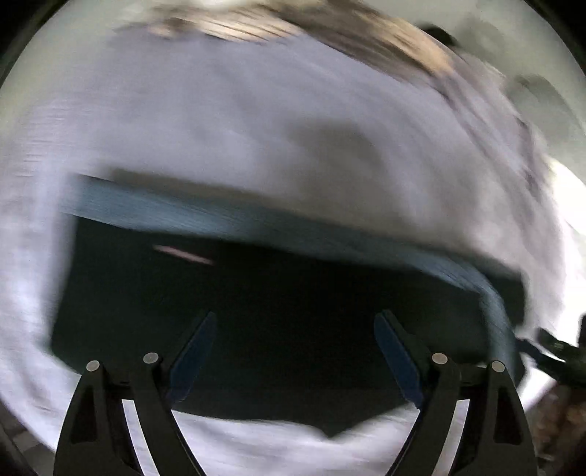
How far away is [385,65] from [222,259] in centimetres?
57.6

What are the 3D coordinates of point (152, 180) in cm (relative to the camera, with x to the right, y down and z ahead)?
(-15.2, -7.2, 19.9)

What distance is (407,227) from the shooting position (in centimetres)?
25.9

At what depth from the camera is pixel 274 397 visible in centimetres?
19.4

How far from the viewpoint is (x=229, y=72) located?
27.8cm

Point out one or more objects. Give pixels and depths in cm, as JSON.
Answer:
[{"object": "pale sheet", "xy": [220, 128], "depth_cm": 23.1}, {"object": "dark pants", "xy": [256, 311], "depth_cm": 21.1}]

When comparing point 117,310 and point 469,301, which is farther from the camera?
point 469,301

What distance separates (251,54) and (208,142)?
258 mm

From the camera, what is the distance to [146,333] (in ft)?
0.575

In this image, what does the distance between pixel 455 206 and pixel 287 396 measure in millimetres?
359

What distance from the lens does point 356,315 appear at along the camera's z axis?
232 millimetres

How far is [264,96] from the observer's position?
26.7cm

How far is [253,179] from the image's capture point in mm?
224

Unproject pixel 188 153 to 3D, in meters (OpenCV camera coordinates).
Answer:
(-0.117, -0.103, 0.215)

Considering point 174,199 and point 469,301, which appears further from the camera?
point 469,301

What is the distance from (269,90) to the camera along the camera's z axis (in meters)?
0.275

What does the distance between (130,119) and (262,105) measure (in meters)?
0.186
